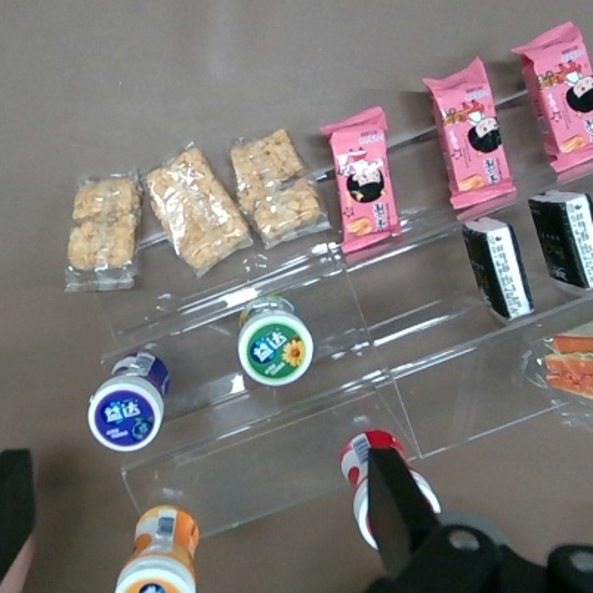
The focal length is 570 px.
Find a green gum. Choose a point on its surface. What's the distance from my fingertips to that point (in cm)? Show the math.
Where the fingertips would meet: at (205, 454), depth ~ 15.5 cm
Green gum: at (277, 346), depth ~ 42.3 cm
Ahead = object depth - fingertip depth = 42.3 - 15.5 = 26.8 cm
Right of the fingertips ~ 3.6 cm
Down from the fingertips ~ 1.2 cm
Distance = sqrt(ahead**2 + right**2 + down**2) = sqrt(26.8**2 + 3.6**2 + 1.2**2) = 27.1 cm
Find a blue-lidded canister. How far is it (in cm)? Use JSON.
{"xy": [126, 410], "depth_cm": 42.7}
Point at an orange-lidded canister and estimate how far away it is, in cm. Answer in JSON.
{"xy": [157, 577], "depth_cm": 37.7}
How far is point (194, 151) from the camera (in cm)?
54.6
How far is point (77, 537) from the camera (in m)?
0.621
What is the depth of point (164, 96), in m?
0.563
